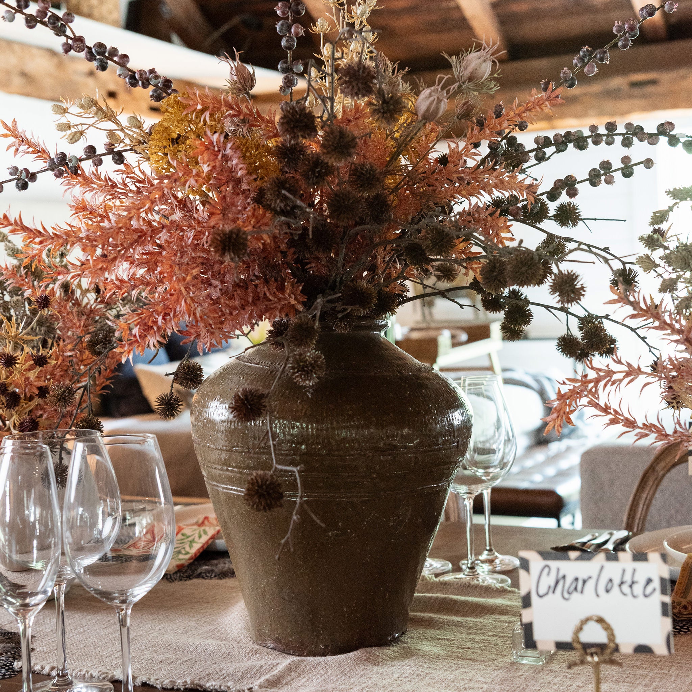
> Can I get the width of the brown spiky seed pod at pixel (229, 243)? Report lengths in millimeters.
It measures about 33 mm.
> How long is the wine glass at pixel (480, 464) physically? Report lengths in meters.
0.253 m or so.
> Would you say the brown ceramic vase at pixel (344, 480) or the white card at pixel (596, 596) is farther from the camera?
The brown ceramic vase is the more distant one.
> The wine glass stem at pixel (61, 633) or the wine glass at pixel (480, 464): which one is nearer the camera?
Should be the wine glass stem.
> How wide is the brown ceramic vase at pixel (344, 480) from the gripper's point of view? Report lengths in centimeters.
33.2 cm or so.
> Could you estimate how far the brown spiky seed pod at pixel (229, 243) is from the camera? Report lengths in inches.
About 40.1 in.
